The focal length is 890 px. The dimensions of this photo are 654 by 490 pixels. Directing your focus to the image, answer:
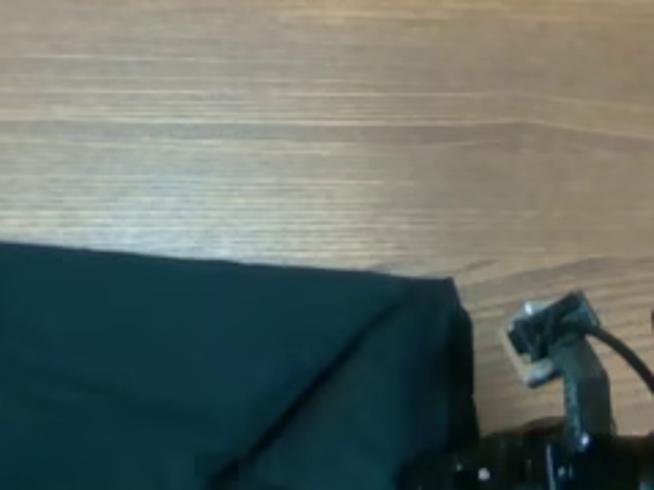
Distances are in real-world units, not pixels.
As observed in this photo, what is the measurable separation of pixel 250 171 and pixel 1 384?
20.3 centimetres

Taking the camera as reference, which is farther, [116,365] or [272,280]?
[272,280]

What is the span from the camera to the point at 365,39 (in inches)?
24.83

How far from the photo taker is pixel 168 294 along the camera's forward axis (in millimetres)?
526

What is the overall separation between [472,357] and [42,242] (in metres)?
0.282

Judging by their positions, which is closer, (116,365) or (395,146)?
(116,365)

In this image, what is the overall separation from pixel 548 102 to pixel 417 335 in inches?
8.66

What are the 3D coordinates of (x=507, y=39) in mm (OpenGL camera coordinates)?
(135, 156, -678)

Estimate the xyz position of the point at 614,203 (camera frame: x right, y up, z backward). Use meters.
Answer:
(0.209, 0.031, -0.676)

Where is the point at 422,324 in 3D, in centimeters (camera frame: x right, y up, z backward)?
(6.0, -5.0, -58.3)

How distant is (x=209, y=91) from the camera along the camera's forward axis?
1.888ft

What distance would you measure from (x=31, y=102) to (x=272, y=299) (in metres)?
0.191

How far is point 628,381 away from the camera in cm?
64.1

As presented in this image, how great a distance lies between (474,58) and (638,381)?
0.837 feet

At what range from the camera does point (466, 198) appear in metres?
0.629

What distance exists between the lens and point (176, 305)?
0.527 meters

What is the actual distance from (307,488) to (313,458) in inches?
0.66

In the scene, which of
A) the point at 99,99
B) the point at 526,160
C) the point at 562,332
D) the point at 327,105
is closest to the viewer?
the point at 562,332

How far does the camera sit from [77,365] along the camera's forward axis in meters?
0.495

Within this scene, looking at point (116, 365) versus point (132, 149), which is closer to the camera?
point (116, 365)

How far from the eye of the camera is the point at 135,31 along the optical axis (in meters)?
0.566

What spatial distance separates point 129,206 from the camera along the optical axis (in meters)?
0.537

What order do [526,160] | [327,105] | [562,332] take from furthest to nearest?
[526,160] → [327,105] → [562,332]
